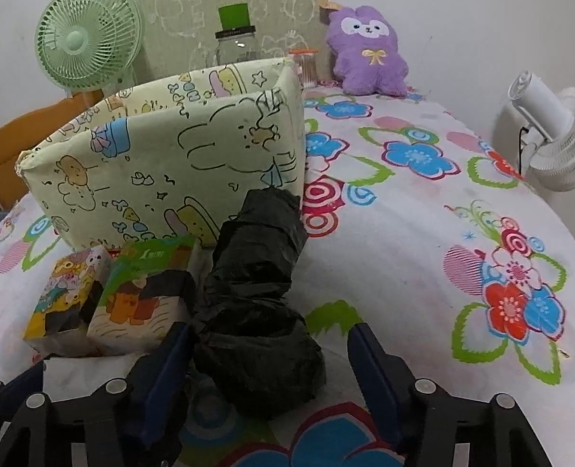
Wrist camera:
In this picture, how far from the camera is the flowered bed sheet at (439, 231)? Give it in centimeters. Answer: 19 centimeters.
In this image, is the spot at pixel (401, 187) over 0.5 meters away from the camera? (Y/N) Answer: N.
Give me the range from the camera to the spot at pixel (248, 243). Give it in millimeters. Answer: 124 millimeters.
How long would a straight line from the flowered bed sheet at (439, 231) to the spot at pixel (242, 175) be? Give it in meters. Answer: 0.14 meters.
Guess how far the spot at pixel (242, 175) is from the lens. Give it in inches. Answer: 6 inches.
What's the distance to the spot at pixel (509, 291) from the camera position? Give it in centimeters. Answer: 14 centimeters.
